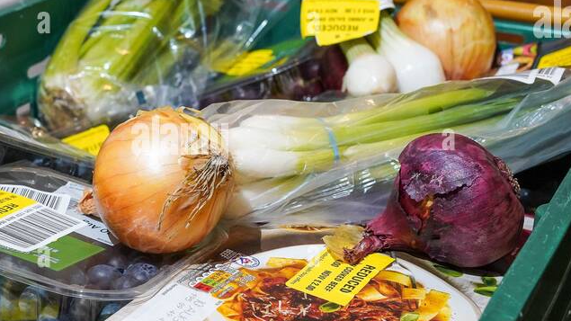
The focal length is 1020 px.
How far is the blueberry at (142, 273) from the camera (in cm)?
73.1
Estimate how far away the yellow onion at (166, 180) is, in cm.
73.2
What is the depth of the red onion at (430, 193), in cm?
74.2
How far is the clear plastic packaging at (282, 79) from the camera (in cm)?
112.0
